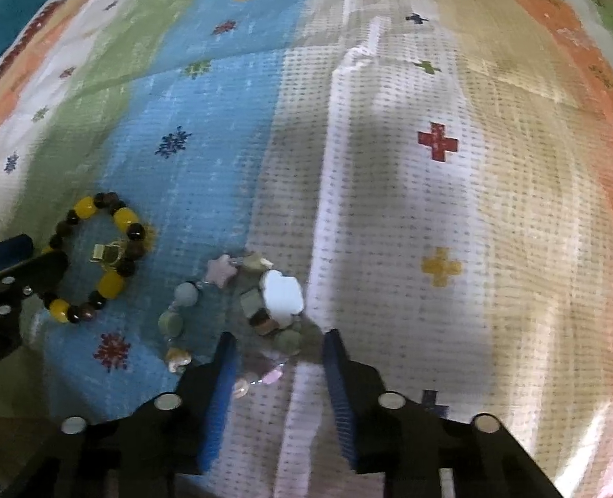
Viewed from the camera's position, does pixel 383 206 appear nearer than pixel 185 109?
Yes

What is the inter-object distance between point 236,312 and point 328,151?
0.270ft

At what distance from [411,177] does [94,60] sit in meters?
0.301

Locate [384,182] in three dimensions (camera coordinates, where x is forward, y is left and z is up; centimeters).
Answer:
(13.4, -3.4, 2.9)

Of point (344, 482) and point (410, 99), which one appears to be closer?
point (344, 482)

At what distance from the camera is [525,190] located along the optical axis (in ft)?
0.415

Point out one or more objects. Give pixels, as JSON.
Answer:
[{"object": "pastel bracelet", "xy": [234, 322]}]

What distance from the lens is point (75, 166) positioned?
0.174 meters

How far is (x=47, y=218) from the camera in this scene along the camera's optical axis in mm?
162

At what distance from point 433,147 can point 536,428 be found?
134mm

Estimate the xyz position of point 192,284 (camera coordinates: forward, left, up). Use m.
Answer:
(0.131, 0.049, -0.015)

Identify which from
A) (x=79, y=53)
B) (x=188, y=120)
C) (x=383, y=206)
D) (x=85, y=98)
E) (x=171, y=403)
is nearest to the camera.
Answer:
(x=171, y=403)

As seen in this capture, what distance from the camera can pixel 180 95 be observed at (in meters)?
0.175

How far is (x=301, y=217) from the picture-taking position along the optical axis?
0.136 metres

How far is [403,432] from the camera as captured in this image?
64 millimetres

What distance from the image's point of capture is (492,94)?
0.474ft

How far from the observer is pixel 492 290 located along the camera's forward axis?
4.53 inches

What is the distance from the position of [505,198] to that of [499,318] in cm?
5.5
